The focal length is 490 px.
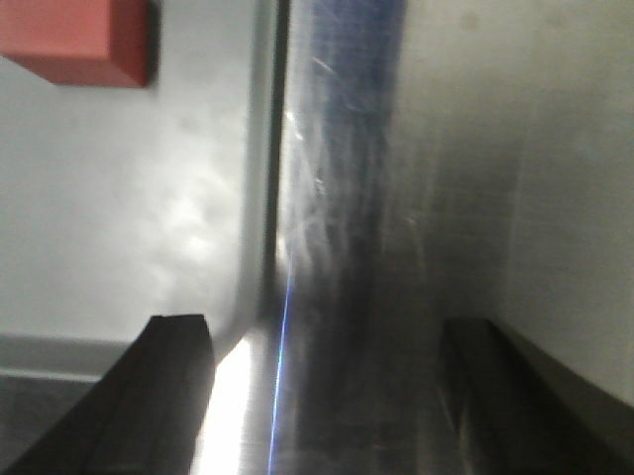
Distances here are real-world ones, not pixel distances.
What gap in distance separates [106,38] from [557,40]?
16.3cm

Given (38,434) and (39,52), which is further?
(38,434)

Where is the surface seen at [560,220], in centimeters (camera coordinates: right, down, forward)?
(9.4, 0.0, 19.0)

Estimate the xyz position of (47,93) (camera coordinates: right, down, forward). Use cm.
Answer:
(-10.5, -5.0, 19.4)

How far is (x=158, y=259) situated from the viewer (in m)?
0.193

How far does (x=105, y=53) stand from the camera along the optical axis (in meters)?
0.157

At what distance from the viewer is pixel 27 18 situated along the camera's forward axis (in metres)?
0.155

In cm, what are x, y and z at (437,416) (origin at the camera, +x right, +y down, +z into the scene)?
(4.8, 7.7, 19.4)

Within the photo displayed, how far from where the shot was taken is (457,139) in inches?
7.56

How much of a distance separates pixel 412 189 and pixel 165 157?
0.319 feet

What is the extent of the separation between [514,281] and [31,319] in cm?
18.8

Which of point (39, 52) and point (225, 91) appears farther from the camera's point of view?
point (225, 91)

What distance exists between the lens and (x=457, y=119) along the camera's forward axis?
192mm

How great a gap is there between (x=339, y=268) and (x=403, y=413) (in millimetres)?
61

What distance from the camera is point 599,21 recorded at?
190 mm

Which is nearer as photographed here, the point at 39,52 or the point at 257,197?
the point at 39,52

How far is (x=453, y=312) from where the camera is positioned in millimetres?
195

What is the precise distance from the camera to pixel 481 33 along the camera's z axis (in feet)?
0.629

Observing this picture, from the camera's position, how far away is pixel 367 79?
194 millimetres

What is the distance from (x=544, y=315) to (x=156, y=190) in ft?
0.518

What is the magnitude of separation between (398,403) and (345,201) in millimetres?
82
